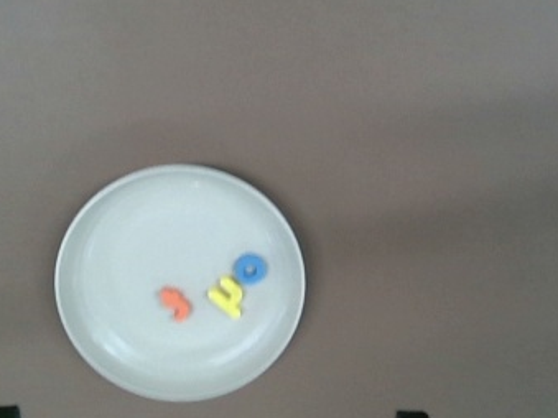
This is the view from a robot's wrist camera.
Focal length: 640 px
<question>Give me the range from the camera to pixel x=101, y=390.
A: 1013 mm
B: 1854 mm
C: 553 mm</question>
<answer>C</answer>
<question>Estimate the camera's range to pixel x=390, y=15.
A: 1070 mm
B: 488 mm</question>
<answer>B</answer>
<question>How far off is pixel x=68, y=22 from whoever took this picture?
A: 288 mm
B: 471 mm</question>
<answer>B</answer>
